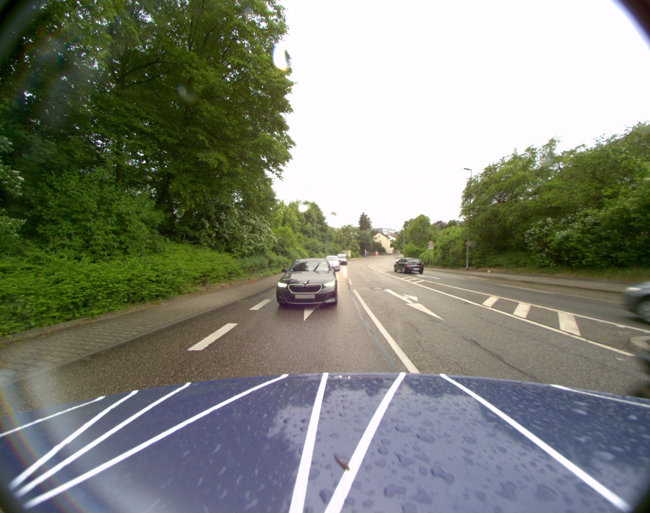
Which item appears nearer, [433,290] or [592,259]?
[433,290]

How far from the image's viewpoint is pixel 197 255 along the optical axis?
33.2 feet

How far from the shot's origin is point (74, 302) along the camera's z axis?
4.93 m

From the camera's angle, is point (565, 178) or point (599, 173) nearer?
point (599, 173)

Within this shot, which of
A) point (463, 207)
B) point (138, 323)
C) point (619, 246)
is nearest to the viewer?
point (138, 323)

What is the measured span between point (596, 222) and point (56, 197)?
2262cm

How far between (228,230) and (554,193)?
19.2 meters

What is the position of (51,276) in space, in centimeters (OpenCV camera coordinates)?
(-585, 38, 486)

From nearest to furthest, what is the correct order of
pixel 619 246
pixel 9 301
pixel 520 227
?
pixel 9 301 < pixel 619 246 < pixel 520 227

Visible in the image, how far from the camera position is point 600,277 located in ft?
40.0

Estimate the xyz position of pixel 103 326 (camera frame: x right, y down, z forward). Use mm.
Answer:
(-5192, 1572, 5325)

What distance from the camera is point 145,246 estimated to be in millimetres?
6887

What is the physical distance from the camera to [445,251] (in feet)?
90.1

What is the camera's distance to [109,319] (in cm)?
565

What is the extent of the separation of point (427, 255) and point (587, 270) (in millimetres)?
21038

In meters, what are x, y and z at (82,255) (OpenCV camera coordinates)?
(-6.34, -0.10, 5.93)

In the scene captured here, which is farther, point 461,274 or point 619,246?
point 461,274

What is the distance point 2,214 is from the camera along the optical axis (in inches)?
232

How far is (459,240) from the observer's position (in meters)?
26.5

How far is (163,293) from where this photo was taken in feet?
23.6

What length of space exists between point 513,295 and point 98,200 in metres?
14.5

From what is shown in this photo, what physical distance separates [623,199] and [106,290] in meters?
20.9

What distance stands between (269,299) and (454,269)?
24.1 metres
